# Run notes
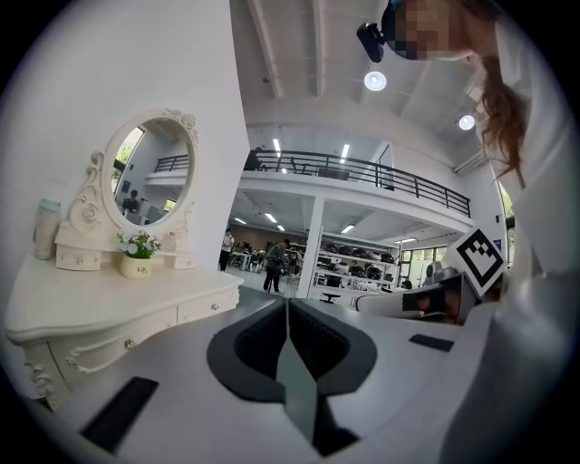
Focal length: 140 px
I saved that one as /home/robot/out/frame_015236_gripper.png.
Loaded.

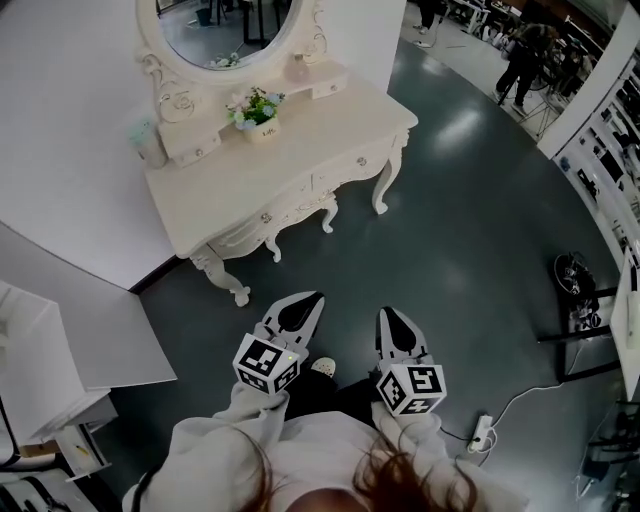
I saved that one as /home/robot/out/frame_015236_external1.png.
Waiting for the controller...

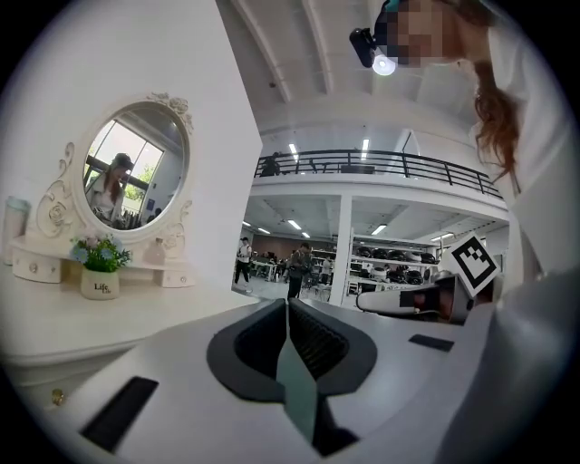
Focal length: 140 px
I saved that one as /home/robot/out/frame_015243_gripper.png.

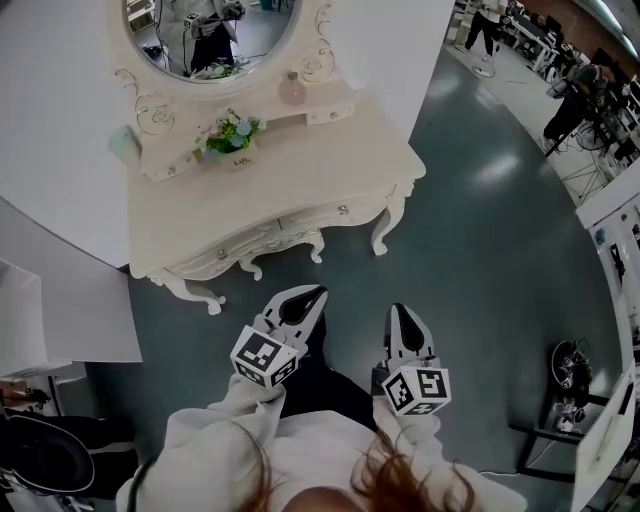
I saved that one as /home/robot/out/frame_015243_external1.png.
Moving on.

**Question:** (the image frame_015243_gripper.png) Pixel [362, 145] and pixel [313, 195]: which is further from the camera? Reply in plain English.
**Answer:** Pixel [362, 145], I'd say.

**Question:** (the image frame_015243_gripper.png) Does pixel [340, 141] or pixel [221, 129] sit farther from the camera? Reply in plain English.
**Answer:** Pixel [340, 141] is the more distant one.

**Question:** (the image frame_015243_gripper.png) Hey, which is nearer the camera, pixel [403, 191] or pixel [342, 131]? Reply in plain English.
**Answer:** Should be pixel [403, 191].

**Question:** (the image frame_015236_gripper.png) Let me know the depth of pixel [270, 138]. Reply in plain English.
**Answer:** The camera is 4.34 metres from pixel [270, 138].

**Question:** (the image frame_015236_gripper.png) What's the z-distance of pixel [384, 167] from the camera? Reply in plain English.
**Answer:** I'd estimate 3.06 metres.

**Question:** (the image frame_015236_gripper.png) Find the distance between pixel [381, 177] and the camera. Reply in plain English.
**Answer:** Pixel [381, 177] sits about 3.05 metres away.

